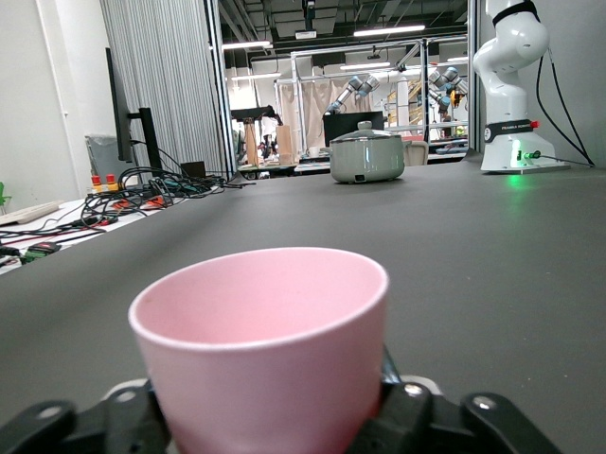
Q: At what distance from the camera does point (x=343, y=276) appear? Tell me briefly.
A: It's about 13.6 cm away.
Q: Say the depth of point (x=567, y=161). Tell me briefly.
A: Around 107.1 cm.
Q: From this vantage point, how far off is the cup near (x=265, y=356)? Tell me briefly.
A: The depth is 8.5 cm.
